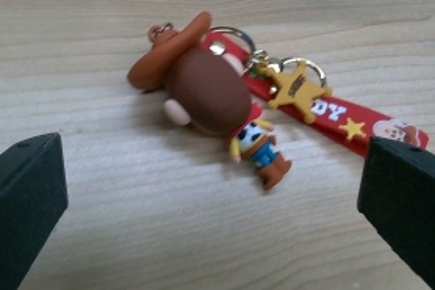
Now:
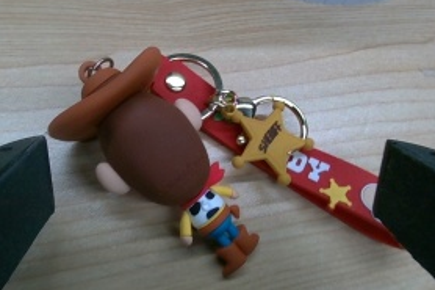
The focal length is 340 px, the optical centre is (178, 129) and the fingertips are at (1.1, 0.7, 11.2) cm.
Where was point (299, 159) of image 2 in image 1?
[321, 104]
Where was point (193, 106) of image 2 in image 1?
[237, 58]
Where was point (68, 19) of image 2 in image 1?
[126, 5]
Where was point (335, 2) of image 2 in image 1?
out of view
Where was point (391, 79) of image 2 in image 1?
[395, 48]
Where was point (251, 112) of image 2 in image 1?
[279, 70]
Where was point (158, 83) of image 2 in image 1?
[205, 48]
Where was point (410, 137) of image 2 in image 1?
[414, 92]
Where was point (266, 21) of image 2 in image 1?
[286, 4]
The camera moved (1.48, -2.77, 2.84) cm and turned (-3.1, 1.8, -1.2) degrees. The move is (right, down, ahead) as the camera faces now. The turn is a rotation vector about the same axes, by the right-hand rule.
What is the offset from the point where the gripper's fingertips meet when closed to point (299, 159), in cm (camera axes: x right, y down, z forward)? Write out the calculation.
Match in image 1: (321, 104)
Lens distortion: small
Corrected for the turn = (321, 104) rotated by (3.1, -1.8, 1.2) degrees = (310, 89)
Disparity in y = 89 − 159 = -70 px
Pixels from centre = 89 − 129 = -40 px
Depth = (focal length × move down − pixels from centre × move ahead) ÷ disparity = (340 × (-2.77) − (-40) × 2.84) ÷ (-70) = (-941.8 − (-113.6)) ÷ (-70) = -828.2 ÷ (-70) = 11.8 cm
Right of the camera = (x − centre x) × depth ÷ focal length = (299 − 178) × 11.8 ÷ 340 = 4.2 cm
Down from the camera = (y − centre y) × depth ÷ focal length = (159 − 129) × 11.8 ÷ 340 = 1.0 cm
Offset = (right, down, depth) − fingertips = (4.2, 1.0, 11.8) − (1.1, 0.7, 11.2) = (3.1, 0.3, 0.6) cm
Between the fingers? maybe
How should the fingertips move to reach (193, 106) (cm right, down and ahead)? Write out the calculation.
Match in image 1: (237, 58)
Lens distortion: small
Corrected for the turn = (237, 58) rotated by (3.1, -1.8, 1.2) degrees = (228, 40)
Disparity in y = 40 − 106 = -66 px
Pixels from centre = 40 − 129 = -89 px
Depth = (focal length × move down − pixels from centre × move ahead) ÷ disparity = (340 × (-2.77) − (-89) × 2.84) ÷ (-66) = (-941.8 − (-252.76)) ÷ (-66) = -689.04 ÷ (-66) = 10.4 cm
Right of the camera = (x − centre x) × depth ÷ focal length = (193 − 178) × 10.4 ÷ 340 = 0.5 cm
Down from the camera = (y − centre y) × depth ÷ focal length = (106 − 129) × 10.4 ÷ 340 = -0.7 cm
Offset = (right, down, depth) − fingertips = (0.5, -0.7, 10.4) − (1.1, 0.7, 11.2) = (-0.6, -1.4, -0.8) cm
Between the fingers? maybe
